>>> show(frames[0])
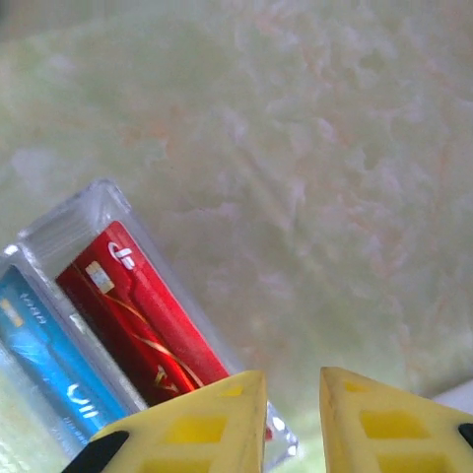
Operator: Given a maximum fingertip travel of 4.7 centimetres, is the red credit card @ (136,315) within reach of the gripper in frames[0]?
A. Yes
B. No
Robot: B
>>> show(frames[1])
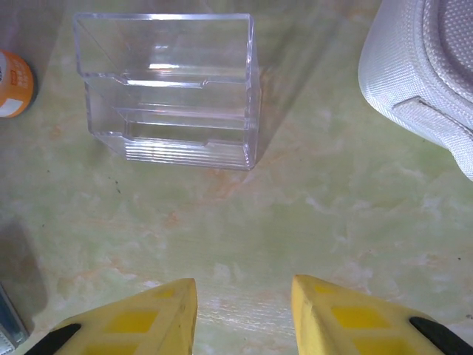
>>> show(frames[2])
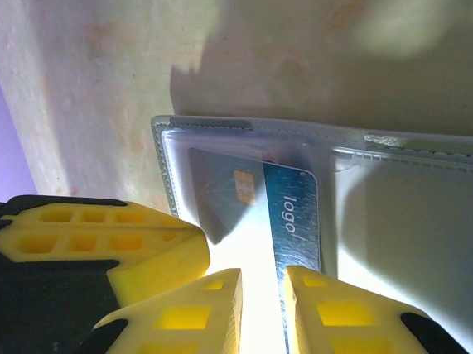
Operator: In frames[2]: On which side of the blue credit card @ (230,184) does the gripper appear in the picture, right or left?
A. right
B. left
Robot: A
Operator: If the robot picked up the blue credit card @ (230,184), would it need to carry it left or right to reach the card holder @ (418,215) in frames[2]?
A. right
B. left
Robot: A
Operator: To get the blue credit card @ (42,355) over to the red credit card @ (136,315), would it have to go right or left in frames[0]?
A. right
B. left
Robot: A
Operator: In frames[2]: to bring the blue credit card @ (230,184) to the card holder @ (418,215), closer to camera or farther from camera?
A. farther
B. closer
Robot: B
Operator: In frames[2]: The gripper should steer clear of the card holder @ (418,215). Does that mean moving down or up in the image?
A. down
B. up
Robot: A
